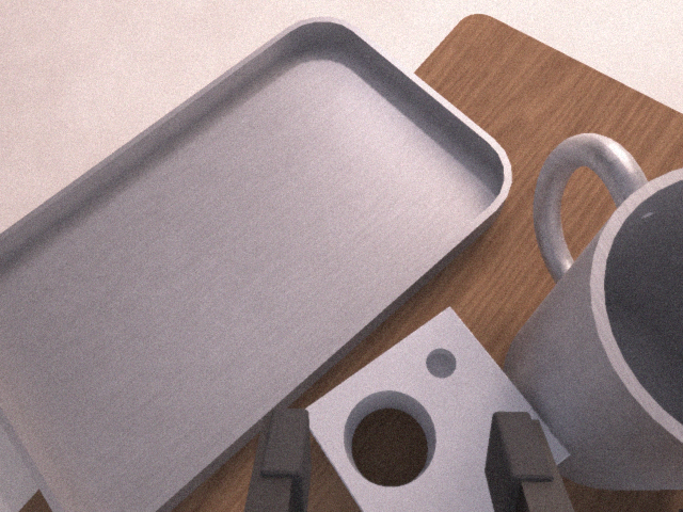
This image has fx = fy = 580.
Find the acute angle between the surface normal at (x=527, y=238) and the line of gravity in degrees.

0

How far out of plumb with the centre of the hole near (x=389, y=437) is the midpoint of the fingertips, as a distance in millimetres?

5

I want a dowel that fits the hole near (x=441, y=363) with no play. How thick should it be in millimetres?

10

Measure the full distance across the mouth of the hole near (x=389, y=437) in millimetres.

30

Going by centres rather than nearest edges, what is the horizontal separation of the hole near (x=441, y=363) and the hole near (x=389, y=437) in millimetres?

30

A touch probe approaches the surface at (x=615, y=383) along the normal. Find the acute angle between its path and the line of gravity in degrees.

90

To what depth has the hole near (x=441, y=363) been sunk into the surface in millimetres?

8

